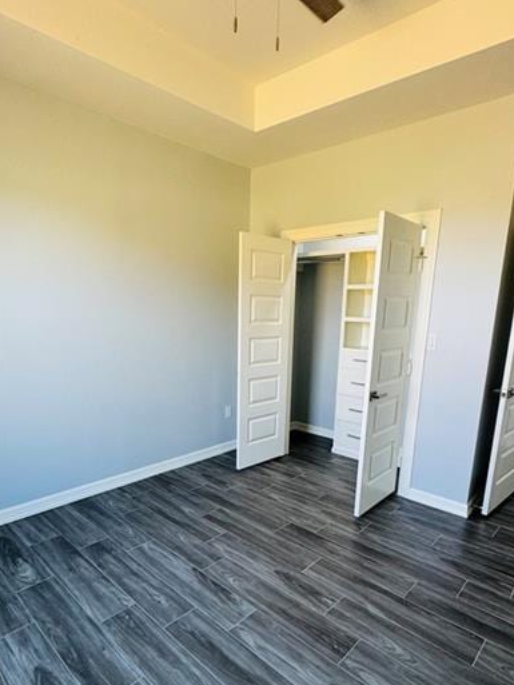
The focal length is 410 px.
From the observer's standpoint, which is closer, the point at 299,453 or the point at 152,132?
the point at 152,132

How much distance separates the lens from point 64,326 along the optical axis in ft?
9.95

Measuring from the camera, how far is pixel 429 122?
3.25m

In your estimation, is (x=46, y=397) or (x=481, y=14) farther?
(x=46, y=397)

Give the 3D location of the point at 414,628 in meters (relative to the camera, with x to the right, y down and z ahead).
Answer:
(0.80, 1.45, 1.87)

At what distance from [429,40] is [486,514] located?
3.12m

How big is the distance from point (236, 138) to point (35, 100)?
1.46 metres

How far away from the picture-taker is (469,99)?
2.96 meters

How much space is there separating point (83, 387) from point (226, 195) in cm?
231

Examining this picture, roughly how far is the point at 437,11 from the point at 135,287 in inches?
102

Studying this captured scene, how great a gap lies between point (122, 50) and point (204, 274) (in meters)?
1.74

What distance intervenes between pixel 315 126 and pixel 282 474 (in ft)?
9.54

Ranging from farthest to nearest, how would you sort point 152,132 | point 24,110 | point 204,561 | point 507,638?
point 152,132 → point 24,110 → point 204,561 → point 507,638

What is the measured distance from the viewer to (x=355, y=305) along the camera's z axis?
4.43m

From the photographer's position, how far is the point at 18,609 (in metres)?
1.92

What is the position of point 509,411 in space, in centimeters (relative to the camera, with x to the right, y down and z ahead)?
(186, 54, 298)

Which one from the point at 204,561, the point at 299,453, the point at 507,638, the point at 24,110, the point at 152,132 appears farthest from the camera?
the point at 299,453

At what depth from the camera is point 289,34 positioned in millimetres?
2827

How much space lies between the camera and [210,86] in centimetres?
315

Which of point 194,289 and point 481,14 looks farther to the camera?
point 194,289

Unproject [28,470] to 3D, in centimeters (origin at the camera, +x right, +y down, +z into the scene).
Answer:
(-167, 96, 285)

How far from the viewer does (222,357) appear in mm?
4225

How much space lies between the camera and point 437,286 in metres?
3.19
